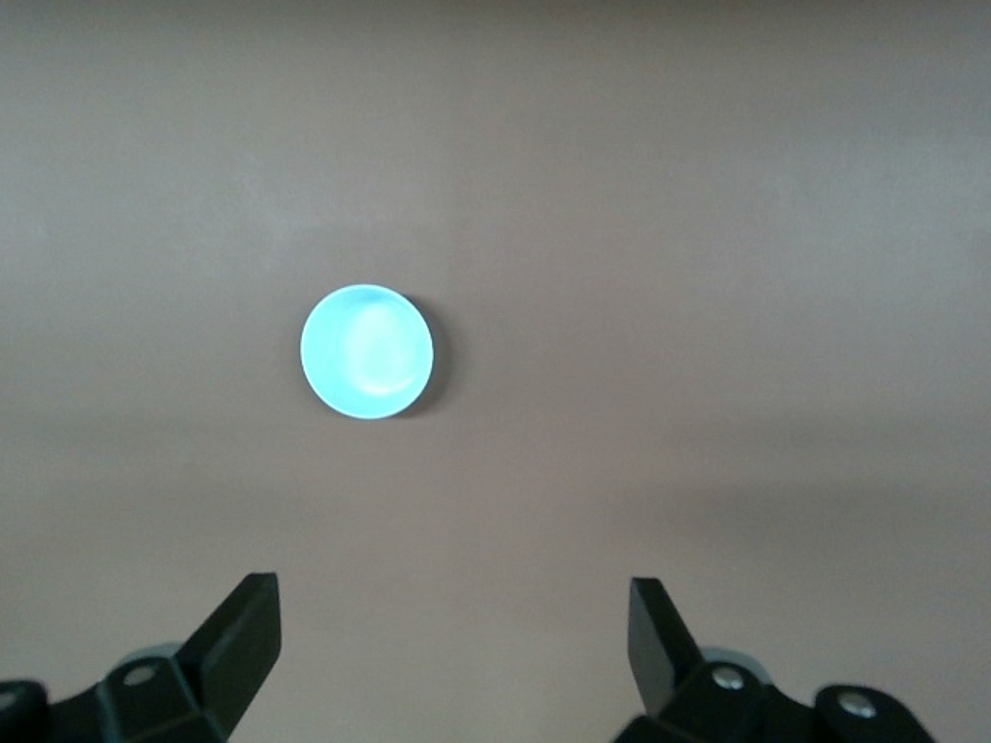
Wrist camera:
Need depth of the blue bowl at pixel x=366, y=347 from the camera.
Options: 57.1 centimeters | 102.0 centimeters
57.1 centimeters
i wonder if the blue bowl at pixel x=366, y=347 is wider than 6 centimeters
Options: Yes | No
Yes
